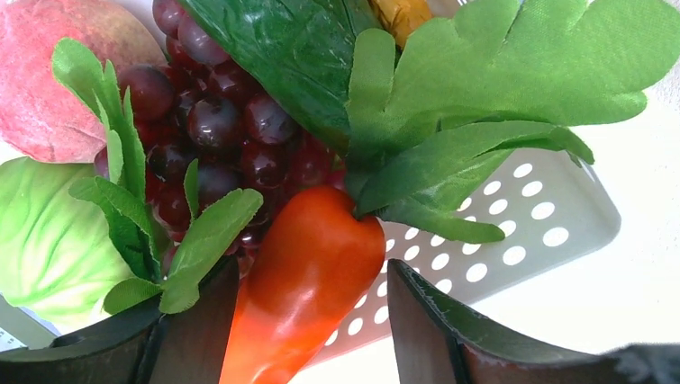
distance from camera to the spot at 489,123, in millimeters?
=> 100 millimeters
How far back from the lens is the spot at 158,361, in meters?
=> 0.077 meters
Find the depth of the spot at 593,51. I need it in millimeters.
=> 81 millimeters
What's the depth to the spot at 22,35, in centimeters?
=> 14.1 centimeters
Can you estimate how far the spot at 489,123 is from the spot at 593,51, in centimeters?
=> 2.6 centimeters
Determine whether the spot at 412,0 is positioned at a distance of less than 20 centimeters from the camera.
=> yes
